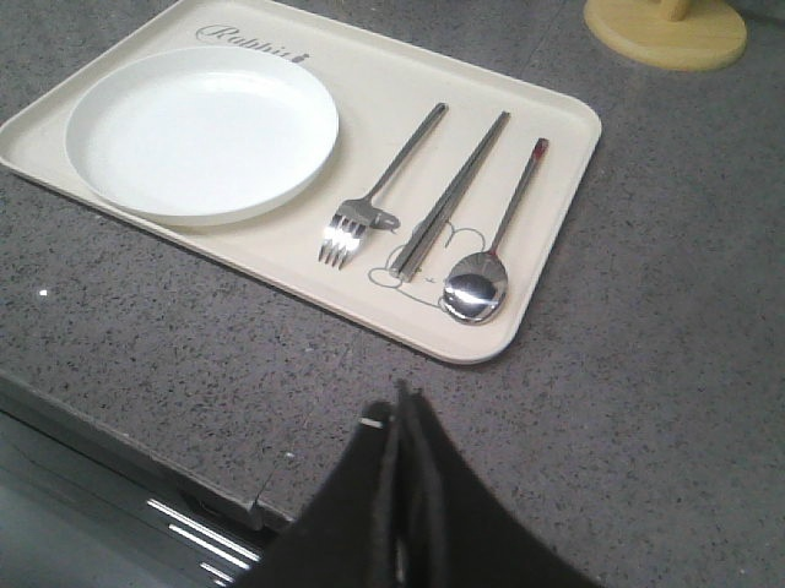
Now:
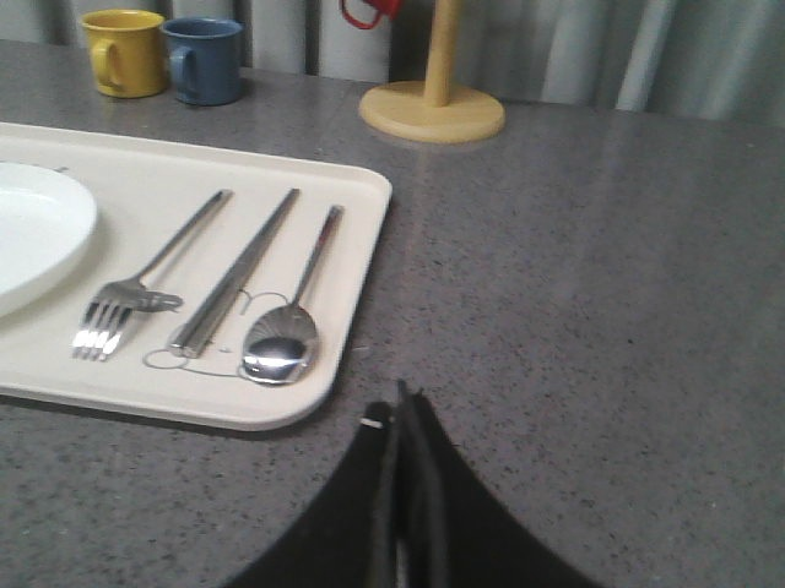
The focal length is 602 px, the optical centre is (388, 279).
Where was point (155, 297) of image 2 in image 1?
[378, 214]
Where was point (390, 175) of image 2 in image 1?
[602, 106]
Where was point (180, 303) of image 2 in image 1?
[397, 224]
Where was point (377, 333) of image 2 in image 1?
[557, 290]
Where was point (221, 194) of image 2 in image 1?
[439, 109]
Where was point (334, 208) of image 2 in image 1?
[540, 143]
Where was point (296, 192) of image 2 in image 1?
[506, 117]
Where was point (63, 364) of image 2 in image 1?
[311, 265]
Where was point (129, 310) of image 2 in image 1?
[361, 229]
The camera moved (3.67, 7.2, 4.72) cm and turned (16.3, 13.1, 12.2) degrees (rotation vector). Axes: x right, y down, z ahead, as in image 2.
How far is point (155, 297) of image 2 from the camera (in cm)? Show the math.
Same point in image 1: (378, 214)
Lens distortion: small
With the camera's turn undone = (378, 214) rotated by (-16.3, -13.1, -12.2) degrees = (241, 406)
Parallax in y = 406 - 297 = 109 px
Pixels from centre = 406 - 279 = 127 px
Depth = (focal length * move down - pixels from centre * move ahead) / parallax = (602 * 7.2 - 127 * 4.72) / 109 = (4334.4 - 599.44) / 109 = 3734.96 / 109 = 34.3 cm
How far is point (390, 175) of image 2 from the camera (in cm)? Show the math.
Same point in image 1: (602, 106)
Lens distortion: small
With the camera's turn undone = (602, 106) rotated by (-16.3, -13.1, -12.2) degrees = (431, 262)
Parallax in y = 262 - 175 = 87 px
Pixels from centre = 262 - 279 = -17 px
Depth = (focal length * move down - pixels from centre * move ahead) / parallax = (602 * 7.2 - (-17) * 4.72) / 87 = (4334.4 - (-80.24)) / 87 = 4414.64 / 87 = 50.7 cm
